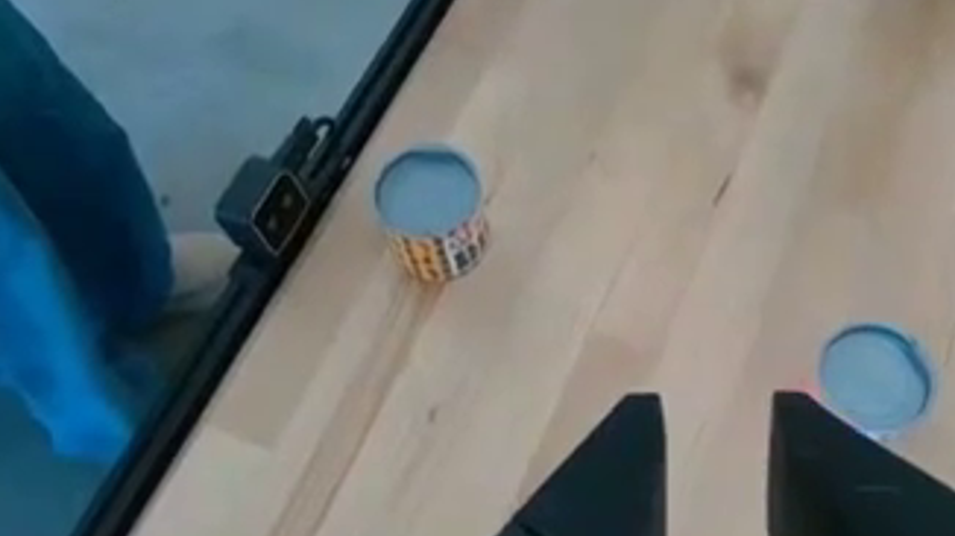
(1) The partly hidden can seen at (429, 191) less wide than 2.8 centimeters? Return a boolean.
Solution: false
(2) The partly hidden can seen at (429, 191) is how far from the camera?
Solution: 55.8 centimeters
